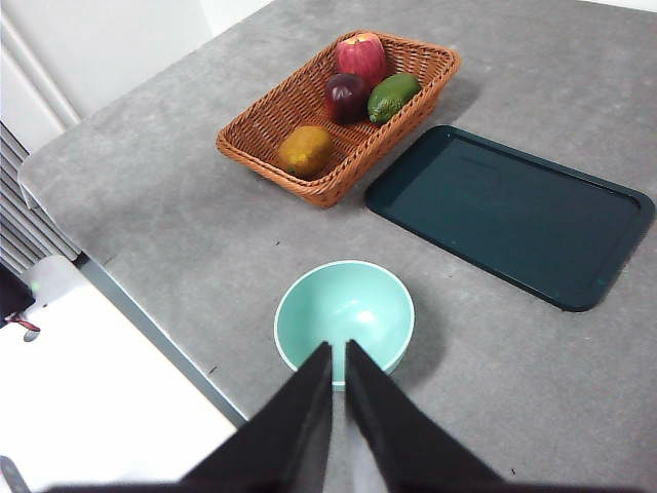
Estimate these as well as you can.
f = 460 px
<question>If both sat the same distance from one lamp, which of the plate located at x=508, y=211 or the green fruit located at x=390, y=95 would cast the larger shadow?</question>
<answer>The plate.</answer>
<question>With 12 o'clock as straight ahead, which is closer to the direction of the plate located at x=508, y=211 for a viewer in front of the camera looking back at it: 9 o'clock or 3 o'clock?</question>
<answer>9 o'clock.</answer>
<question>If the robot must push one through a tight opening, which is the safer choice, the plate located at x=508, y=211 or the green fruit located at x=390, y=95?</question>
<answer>The green fruit.</answer>
